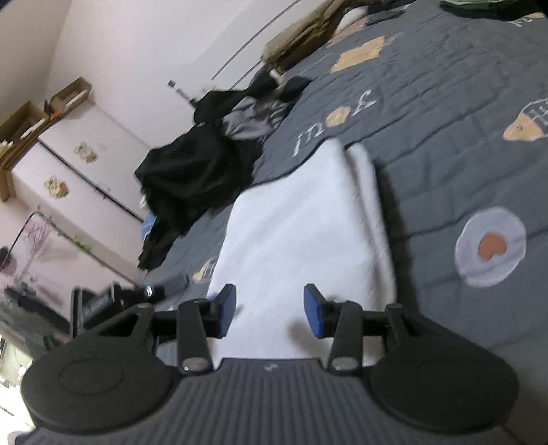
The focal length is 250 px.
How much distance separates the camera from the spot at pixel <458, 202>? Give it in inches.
7.2 in
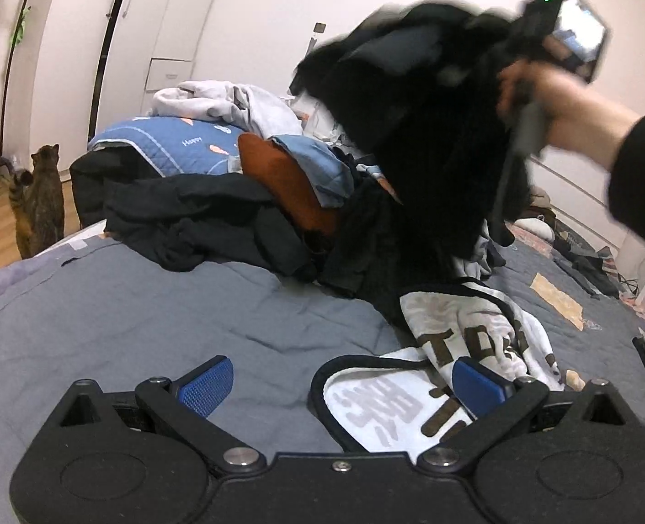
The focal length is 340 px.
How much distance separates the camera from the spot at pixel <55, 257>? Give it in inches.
13.3 in
